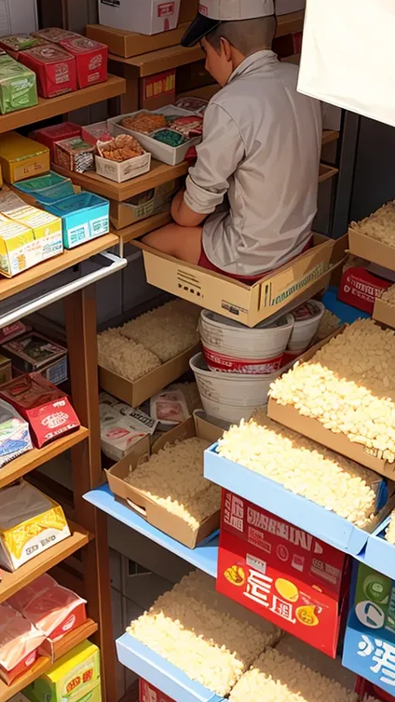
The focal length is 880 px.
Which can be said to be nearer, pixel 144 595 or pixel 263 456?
pixel 263 456

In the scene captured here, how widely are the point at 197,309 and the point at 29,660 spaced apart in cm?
127

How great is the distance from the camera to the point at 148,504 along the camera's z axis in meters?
2.55

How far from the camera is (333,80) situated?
5.26 ft

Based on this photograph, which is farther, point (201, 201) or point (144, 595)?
point (144, 595)

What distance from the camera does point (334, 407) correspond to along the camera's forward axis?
205 cm

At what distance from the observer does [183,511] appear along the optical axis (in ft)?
8.26

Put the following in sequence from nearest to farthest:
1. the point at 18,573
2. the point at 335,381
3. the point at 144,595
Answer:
the point at 335,381 < the point at 18,573 < the point at 144,595

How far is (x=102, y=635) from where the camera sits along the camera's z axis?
296 centimetres

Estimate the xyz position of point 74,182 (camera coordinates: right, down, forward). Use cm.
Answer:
(-33, -46, 241)

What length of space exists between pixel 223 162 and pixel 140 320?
83cm

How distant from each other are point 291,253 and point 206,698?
1.28 metres

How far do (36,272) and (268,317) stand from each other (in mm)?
779

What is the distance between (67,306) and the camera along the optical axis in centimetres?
243

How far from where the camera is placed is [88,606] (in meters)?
2.95

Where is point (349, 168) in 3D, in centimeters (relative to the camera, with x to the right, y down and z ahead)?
(57, -69, 331)

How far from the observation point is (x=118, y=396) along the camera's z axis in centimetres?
282

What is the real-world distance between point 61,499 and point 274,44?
1.72 m

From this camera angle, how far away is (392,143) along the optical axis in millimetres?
3182

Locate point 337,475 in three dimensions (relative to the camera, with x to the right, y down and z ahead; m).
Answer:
(0.33, 0.29, 2.08)

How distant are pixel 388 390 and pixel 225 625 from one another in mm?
970

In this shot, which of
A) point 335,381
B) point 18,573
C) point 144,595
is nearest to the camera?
point 335,381

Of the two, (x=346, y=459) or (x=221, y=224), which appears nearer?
(x=346, y=459)
